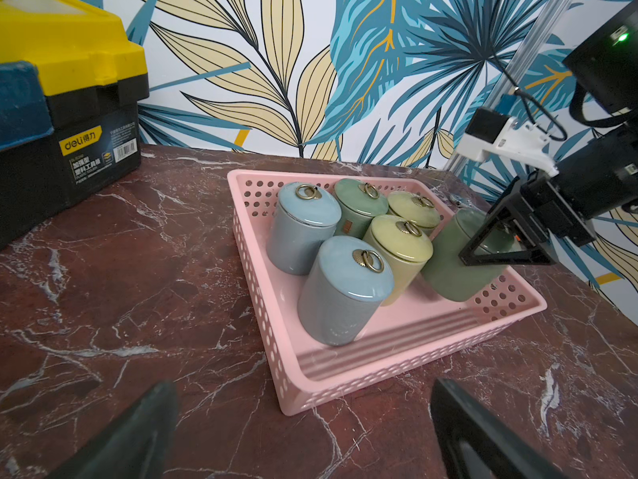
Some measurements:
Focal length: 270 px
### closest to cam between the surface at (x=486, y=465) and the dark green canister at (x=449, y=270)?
The surface at (x=486, y=465) is nearer.

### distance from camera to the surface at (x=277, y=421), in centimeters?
Maybe 23.1 centimeters.

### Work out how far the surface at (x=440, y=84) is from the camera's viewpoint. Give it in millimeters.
Looks like 687 millimeters.

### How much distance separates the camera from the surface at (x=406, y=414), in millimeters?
Estimated at 275 millimeters.

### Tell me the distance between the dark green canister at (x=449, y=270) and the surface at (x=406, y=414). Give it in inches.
About 6.2 inches.

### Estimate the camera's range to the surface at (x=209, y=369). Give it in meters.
I'd say 0.241 meters.

